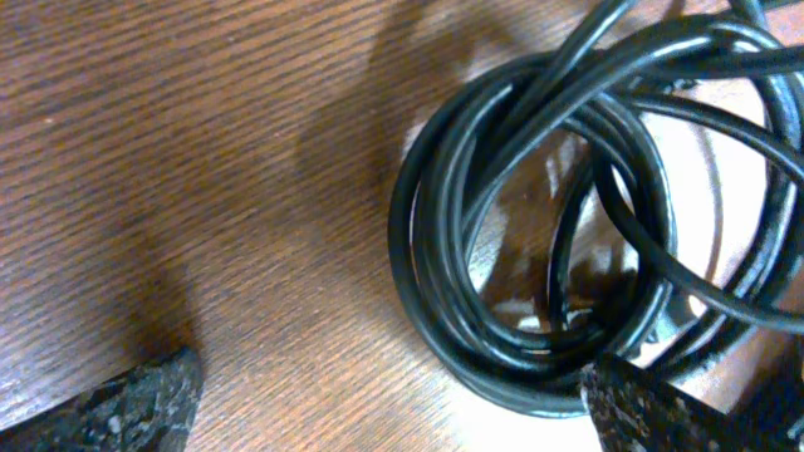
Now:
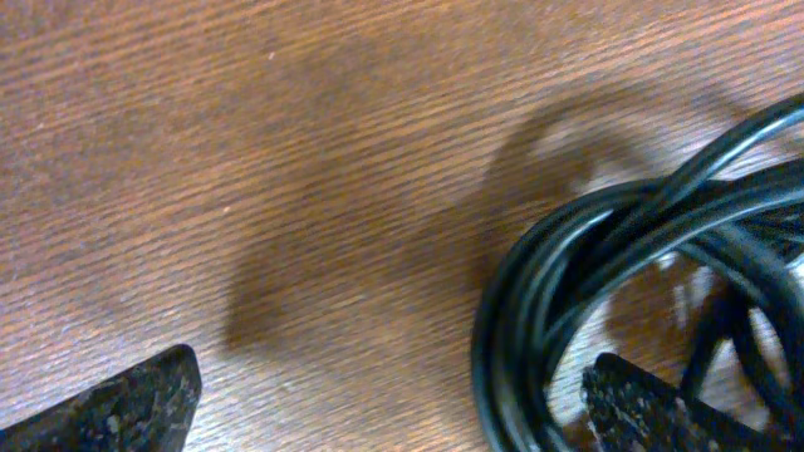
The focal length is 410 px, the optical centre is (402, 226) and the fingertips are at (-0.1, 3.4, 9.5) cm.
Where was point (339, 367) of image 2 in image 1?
[243, 290]
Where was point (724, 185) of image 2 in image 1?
[601, 52]
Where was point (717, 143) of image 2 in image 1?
[598, 10]
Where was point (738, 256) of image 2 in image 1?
[606, 122]
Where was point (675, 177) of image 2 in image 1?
[564, 47]
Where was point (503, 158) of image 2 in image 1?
[387, 42]
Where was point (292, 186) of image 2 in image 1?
[140, 85]
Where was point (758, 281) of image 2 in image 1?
[620, 145]
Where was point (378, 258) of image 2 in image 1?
[268, 163]
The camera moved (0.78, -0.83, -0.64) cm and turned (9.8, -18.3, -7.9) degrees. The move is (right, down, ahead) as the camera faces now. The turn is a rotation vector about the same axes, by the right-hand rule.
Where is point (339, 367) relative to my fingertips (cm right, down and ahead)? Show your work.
In image 1: (243, 290)
Lens distortion: small
With the camera's turn undone = (243, 290) rotated by (-9.8, 18.3, 7.9) degrees = (366, 344)
Shift in x = 366 - 339 = 27 px
Pixels from centre = 366 - 402 = -36 px
Depth = (focal length × move right - pixels from centre × move ahead) / shift = (410 × 0.78 - (-36) × (-0.64)) / 27 = (319.8 - 23.04) / 27 = 296.76 / 27 = 11.0 cm
Right of the camera = (x - centre x) × depth / focal length = (339 - 402) × 11.0 / 410 = -1.7 cm
Down from the camera = (y - centre y) × depth / focal length = (367 - 226) × 11.0 / 410 = 3.8 cm
Offset = (right, down, depth) - fingertips = (-1.7, 3.8, 11.0) - (-0.1, 3.4, 9.5) = (-1.6, 0.4, 1.5) cm
Between the fingers? maybe
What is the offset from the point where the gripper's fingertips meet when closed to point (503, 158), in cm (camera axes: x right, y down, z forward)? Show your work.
In image 1: (387, 42)
Lens distortion: small
With the camera's turn undone = (387, 42) rotated by (-9.8, 18.3, 7.9) degrees = (539, 123)
Shift in x = 539 - 503 = 36 px
Pixels from centre = 539 - 402 = 137 px
Depth = (focal length × move right - pixels from centre × move ahead) / shift = (410 × 0.78 - 137 × (-0.64)) / 36 = (319.8 - (-87.68)) / 36 = 407.48 / 36 = 11.3 cm
Right of the camera = (x - centre x) × depth / focal length = (503 - 402) × 11.3 / 410 = 2.8 cm
Down from the camera = (y - centre y) × depth / focal length = (158 - 226) × 11.3 / 410 = -1.9 cm
Offset = (right, down, depth) - fingertips = (2.8, -1.9, 11.3) - (-0.1, 3.4, 9.5) = (2.9, -5.3, 1.8) cm
Between the fingers? no
